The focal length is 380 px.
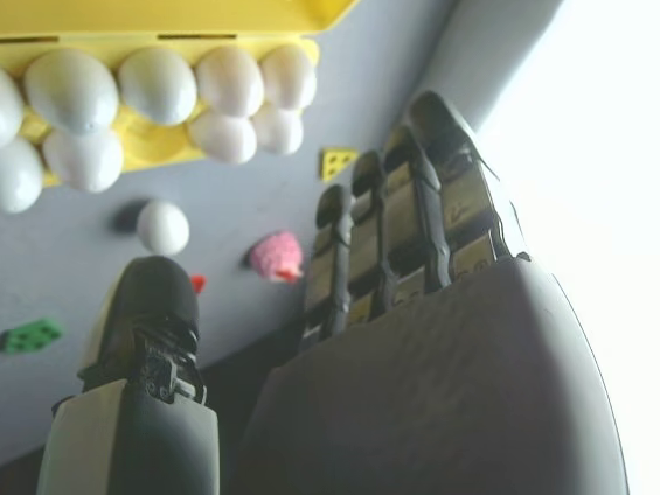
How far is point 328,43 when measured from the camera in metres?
0.314

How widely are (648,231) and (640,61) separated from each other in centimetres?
14.4

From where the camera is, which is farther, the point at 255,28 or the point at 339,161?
the point at 339,161

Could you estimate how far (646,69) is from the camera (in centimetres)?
27.2

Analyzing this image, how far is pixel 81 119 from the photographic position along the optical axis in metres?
0.193

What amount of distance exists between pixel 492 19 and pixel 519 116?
0.287ft

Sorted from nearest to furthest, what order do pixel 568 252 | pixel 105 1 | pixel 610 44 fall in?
pixel 105 1
pixel 610 44
pixel 568 252

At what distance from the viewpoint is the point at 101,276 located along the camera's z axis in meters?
0.381

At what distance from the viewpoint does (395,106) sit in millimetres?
432

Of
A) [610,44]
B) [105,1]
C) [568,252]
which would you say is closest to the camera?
[105,1]

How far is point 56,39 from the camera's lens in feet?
0.604

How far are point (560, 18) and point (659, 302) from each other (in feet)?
0.891

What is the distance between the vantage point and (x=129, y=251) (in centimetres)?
37.7

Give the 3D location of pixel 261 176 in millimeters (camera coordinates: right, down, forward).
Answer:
(-71, -73, 397)

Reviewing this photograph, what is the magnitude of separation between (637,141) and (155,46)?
0.352 meters

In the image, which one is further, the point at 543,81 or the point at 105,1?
the point at 543,81

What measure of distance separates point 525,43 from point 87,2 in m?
0.313

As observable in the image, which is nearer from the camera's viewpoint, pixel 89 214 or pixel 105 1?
pixel 105 1

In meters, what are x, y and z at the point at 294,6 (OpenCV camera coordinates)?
(-0.022, -0.153, 0.247)

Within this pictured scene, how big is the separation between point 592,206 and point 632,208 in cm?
3.2

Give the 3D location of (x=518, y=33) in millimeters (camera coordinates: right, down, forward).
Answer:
(158, -180, 320)

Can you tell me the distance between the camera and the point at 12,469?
22.83 inches

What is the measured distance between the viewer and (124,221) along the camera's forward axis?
0.342 metres
